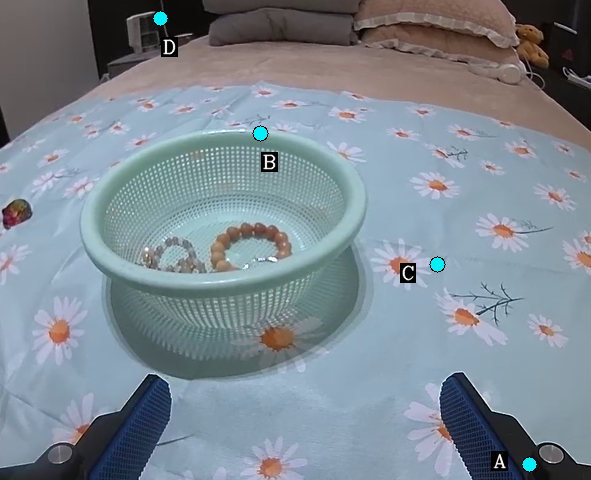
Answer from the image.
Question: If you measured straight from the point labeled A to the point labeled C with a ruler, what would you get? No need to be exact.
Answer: 10 in.

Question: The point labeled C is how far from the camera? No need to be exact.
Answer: 12 in.

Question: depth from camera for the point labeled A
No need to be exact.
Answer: 2 in.

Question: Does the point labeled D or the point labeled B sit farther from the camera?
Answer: The point labeled D.

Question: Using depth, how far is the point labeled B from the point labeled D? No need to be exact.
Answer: 75 in.

